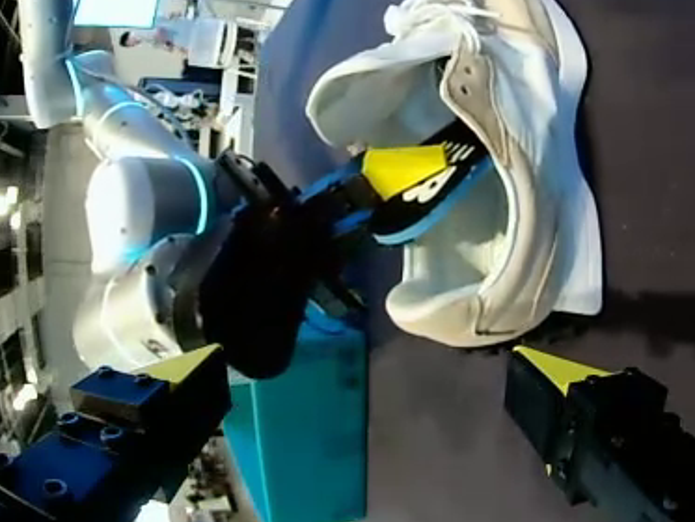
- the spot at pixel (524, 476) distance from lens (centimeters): 25
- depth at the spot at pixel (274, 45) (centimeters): 85
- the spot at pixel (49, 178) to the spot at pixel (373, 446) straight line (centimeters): 808
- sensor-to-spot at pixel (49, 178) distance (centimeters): 587
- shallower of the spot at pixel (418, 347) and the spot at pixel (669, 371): spot at pixel (669, 371)
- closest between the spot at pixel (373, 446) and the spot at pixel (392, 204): spot at pixel (392, 204)
